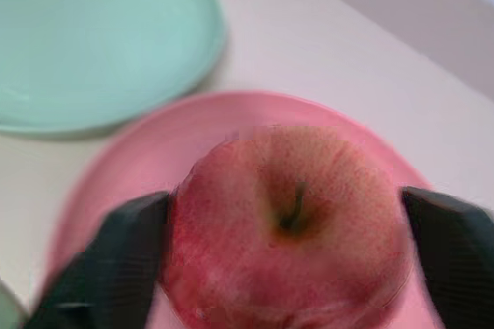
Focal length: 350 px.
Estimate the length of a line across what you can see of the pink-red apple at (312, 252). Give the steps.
Physical size ≈ 6.4 cm
Opposite edges: (172, 233), (411, 266)
Apparent size = √((411 − 172)² + (266 − 233)²) = 241 px
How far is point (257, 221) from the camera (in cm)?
9.0
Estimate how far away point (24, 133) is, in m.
0.169
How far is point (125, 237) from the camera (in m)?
0.069
